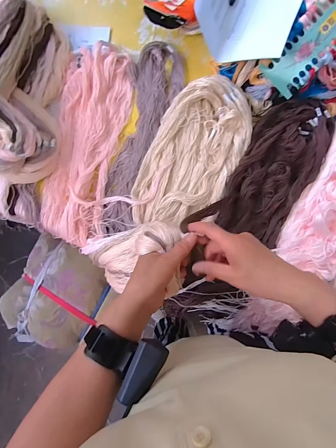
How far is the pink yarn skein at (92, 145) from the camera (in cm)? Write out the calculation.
Endpoints: (111, 45), (61, 239)
Actual size ≈ 41.0 cm
Apparent size = √((111 - 61)² + (239 - 45)²) = 200 px
Focal length ≈ 250 px
Distance from the camera = focal length × actual size / apparent size = 250 × 41.0 / 200 = 51.2 cm
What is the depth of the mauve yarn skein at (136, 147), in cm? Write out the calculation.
Endpoints: (167, 42), (118, 232)
Actual size ≈ 39.8 cm
Apparent size = √((167 - 118)² + (232 - 42)²) = 196 px
Distance from the camera = focal length × actual size / apparent size = 250 × 39.8 / 196 = 50.8 cm
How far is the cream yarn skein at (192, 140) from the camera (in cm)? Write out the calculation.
Endpoints: (219, 75), (144, 223)
Actual size ≈ 32.5 cm
Apparent size = √((219 - 144)² + (223 - 75)²) = 166 px
Distance from the camera = focal length × actual size / apparent size = 250 × 32.5 / 166 = 48.9 cm
